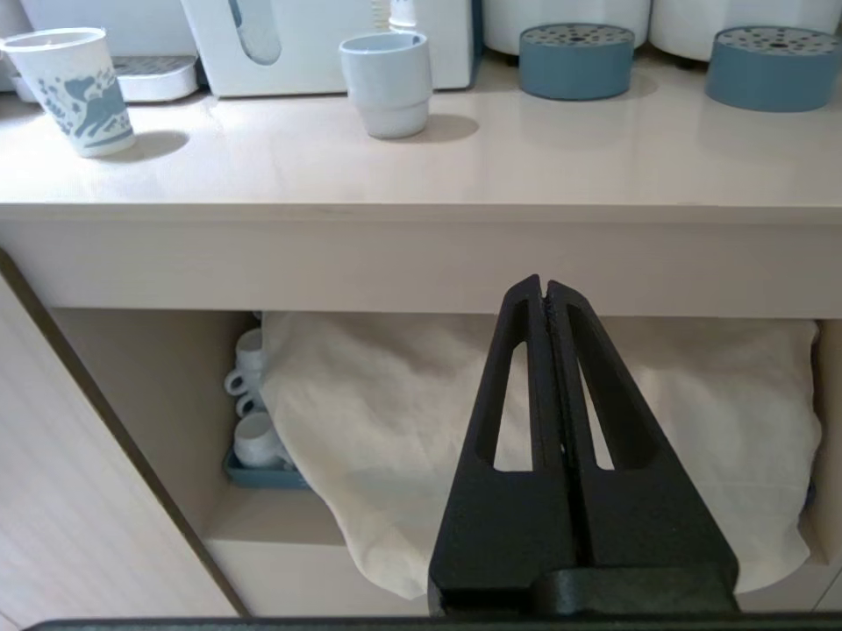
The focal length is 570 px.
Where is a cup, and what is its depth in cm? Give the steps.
Location: (386, 58)
Endpoints: (348, 92), (432, 78)
Size in the image = √((432 - 348)² + (92 - 78)²) = 85 px
Physical size ≈ 7.3 cm
Depth = focal length × physical size / size in the image = 570 × 7.3 / 85 = 49.0 cm
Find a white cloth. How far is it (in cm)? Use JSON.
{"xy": [371, 379], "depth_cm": 72.7}
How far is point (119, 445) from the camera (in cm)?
60.8
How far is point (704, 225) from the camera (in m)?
0.405
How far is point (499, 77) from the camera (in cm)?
64.2
